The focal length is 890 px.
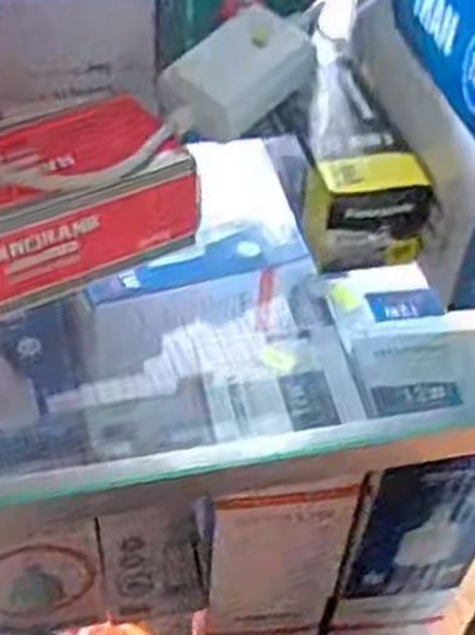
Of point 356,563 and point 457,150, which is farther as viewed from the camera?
point 356,563

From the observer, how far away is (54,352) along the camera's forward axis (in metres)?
0.566

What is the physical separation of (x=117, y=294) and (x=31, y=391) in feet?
0.291

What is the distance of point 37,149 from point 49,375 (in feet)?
0.612

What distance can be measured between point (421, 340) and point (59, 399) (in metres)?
0.236

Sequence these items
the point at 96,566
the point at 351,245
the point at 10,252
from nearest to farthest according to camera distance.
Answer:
the point at 10,252 → the point at 351,245 → the point at 96,566

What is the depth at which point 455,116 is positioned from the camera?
428 mm

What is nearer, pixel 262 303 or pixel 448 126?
pixel 448 126

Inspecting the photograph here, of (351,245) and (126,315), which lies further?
(126,315)

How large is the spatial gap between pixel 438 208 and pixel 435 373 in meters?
0.094

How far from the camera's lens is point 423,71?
18.05 inches

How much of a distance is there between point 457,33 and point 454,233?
0.277 feet

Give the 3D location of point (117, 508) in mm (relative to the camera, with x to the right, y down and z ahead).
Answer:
(-88, 139, 633)

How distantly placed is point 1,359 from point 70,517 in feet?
0.455

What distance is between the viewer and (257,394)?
47.7 cm

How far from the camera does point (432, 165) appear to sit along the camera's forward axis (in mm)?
454

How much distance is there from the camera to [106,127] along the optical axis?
45.1cm

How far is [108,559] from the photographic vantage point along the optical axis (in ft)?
2.128

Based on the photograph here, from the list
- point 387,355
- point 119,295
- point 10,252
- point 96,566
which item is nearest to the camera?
point 10,252

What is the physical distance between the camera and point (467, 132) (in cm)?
41.8

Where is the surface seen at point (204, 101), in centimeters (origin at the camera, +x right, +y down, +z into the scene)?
(-1.6, -10.1, 45.6)

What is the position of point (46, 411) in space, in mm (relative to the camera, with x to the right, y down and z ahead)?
(-127, 63, 583)

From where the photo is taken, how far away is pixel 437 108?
0.445m
